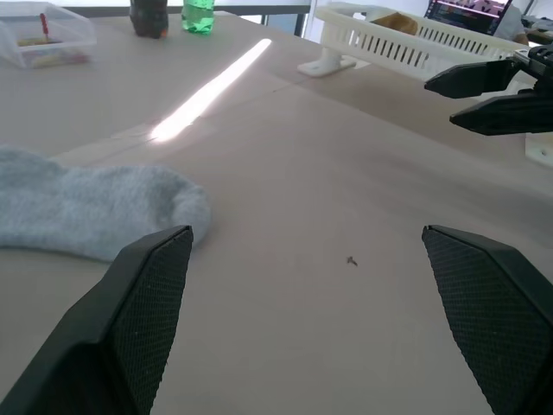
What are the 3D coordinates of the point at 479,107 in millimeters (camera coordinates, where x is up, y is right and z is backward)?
(80, 159, -265)

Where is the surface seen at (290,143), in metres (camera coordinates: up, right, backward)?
(0.066, 0.014, -0.341)

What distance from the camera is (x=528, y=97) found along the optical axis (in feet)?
0.818

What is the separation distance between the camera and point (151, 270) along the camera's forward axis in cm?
7.3

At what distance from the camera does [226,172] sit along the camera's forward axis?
0.282 m

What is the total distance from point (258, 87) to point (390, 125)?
6.98 inches

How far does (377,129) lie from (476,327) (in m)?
0.361

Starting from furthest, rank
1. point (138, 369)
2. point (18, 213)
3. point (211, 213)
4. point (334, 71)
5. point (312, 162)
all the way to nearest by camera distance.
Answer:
point (334, 71)
point (312, 162)
point (211, 213)
point (18, 213)
point (138, 369)

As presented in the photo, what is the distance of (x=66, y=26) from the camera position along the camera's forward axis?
17.55 inches

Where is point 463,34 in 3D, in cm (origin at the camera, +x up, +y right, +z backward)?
(28.4, 30.4, -54.6)

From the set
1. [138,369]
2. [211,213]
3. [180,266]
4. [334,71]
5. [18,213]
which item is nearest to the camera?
[138,369]

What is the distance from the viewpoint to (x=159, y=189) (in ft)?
0.743

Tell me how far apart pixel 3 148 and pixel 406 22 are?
1.888ft

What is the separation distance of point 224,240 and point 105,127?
0.572 ft

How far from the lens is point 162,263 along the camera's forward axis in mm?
79

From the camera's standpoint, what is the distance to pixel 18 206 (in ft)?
0.644

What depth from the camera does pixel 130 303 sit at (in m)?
0.063

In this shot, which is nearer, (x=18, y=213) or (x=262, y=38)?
(x=18, y=213)

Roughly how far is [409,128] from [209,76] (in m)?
0.268

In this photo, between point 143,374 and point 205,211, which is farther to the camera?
point 205,211

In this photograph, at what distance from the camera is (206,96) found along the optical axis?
39.7 centimetres

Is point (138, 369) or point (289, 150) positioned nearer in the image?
point (138, 369)

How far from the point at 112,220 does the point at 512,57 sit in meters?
0.342
